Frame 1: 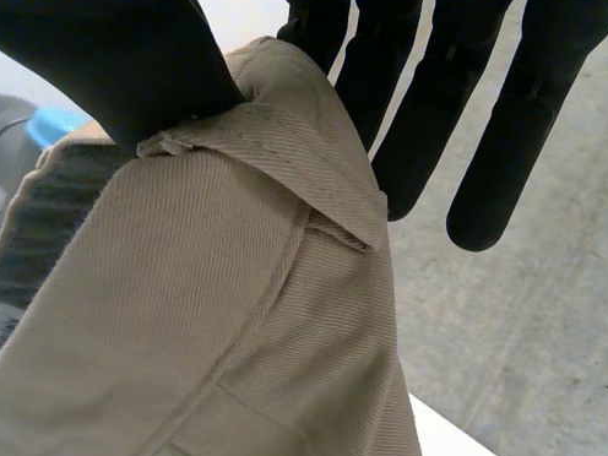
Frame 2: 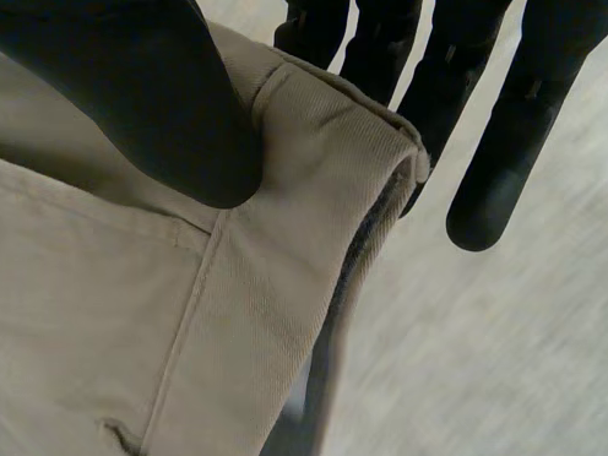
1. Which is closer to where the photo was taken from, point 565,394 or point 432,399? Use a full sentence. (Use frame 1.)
Comparing how far point 565,394 and point 432,399 are from the camera, the nearer is point 565,394.
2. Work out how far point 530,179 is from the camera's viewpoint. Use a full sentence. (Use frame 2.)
In camera coordinates, point 530,179 has a depth of 58.5 centimetres.
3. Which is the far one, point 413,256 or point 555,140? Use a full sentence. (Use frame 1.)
Checking point 413,256 against point 555,140, the farther from the camera turns out to be point 413,256.
